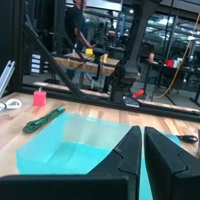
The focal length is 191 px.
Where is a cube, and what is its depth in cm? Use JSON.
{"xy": [39, 97], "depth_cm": 58.3}
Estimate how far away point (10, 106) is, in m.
0.522
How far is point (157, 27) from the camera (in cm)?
422.1
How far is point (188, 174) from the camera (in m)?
0.058
